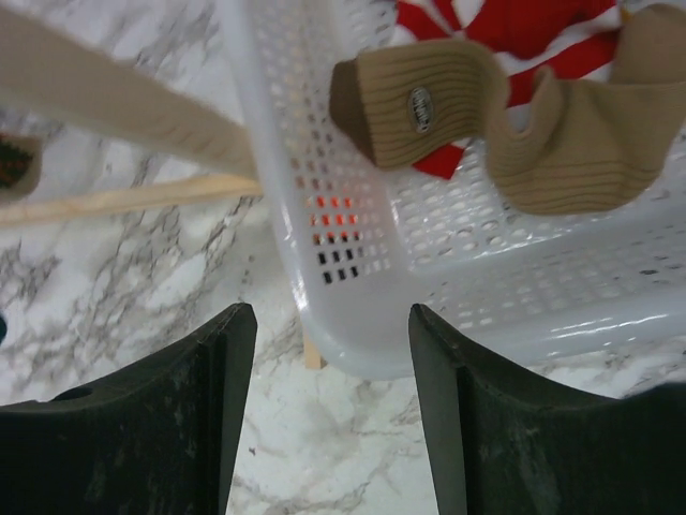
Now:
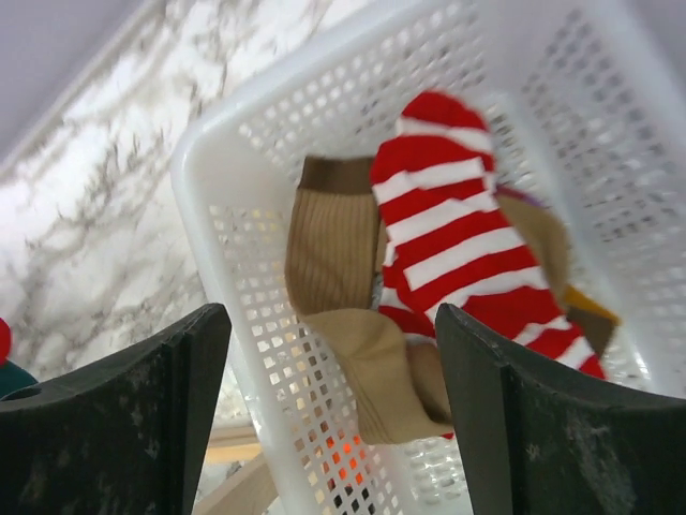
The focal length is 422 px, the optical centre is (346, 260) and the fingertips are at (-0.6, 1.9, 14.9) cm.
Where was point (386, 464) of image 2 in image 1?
[376, 200]
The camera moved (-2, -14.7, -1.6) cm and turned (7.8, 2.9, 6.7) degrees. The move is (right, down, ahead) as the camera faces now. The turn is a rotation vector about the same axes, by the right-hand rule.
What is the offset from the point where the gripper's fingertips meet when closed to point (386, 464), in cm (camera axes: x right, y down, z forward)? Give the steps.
Same point in image 1: (376, 200)
Lens distortion: small
Corrected for the turn = (376, 200) rotated by (-7.8, -2.9, -6.7) degrees = (351, 256)
Shift in y = 256 - 464 = -208 px
Pixels from centre = 256 - 260 = -4 px
Depth = (focal length * move down - pixels from centre * move ahead) / shift = (422 * (-14.7) - (-4) * (-1.6)) / (-208) = (-6203.4 - 6.4) / (-208) = -6209.8 / (-208) = 29.9 cm
Right of the camera ~ 2.9 cm
Down from the camera ~ 14.6 cm
Offset = (right, down, depth) - fingertips = (2.9, 14.6, 29.9) - (-0.6, 1.9, 14.9) = (3.5, 12.7, 15.0) cm
If I closed now, would that point be between the fingertips? no
